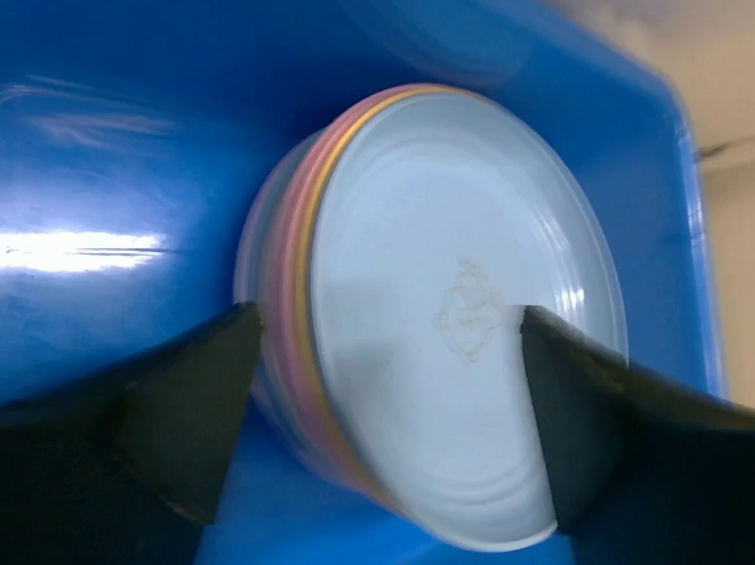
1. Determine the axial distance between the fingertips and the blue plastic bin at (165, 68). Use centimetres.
Approx. 10.5 cm.
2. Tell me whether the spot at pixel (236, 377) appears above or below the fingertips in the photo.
In the photo, the spot at pixel (236, 377) is below the fingertips.
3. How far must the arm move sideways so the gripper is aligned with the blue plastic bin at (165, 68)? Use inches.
3.6 in to the left, approximately.
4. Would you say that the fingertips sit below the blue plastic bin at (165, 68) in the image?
Yes.
